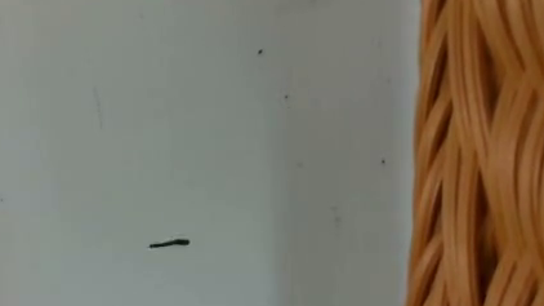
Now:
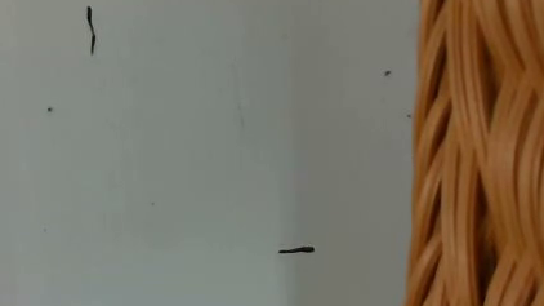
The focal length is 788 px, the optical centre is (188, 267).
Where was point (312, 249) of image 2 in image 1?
[187, 242]
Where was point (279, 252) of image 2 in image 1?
[150, 246]
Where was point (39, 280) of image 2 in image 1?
out of view
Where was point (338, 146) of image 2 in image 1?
[210, 132]
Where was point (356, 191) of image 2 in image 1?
[232, 179]
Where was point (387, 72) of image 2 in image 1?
[260, 52]
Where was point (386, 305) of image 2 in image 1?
[272, 296]
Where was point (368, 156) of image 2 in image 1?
[243, 142]
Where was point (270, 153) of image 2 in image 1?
[133, 141]
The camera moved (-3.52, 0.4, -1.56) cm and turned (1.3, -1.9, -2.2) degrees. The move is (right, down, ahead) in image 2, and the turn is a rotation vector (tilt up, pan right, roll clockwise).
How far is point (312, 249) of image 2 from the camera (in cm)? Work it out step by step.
Match in image 1: (187, 242)
Lens distortion: small
Without the rotation = (187, 242) rotated by (-1.3, 1.9, 2.2) degrees = (214, 260)
Disparity in x = 214 - 312 = -98 px
Pixels from centre = 214 - 188 = 26 px
Depth = (focal length · move right - pixels from centre · move ahead) / disparity = (788 · (-3.52) - 26 · (-1.56)) / (-98) = (-2773.76 - (-40.56)) / (-98) = -2733.2 / (-98) = 27.9 cm
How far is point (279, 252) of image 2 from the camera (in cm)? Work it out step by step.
Match in image 1: (150, 246)
Lens distortion: small
Without the rotation = (150, 246) rotated by (-1.3, 1.9, 2.2) degrees = (177, 263)
Disparity in x = 177 - 279 = -102 px
Pixels from centre = 177 - 188 = -11 px
Depth = (focal length · move right - pixels from centre · move ahead) / disparity = (788 · (-3.52) - (-11) · (-1.56)) / (-102) = (-2773.76 - 17.16) / (-102) = -2790.92 / (-102) = 27.4 cm
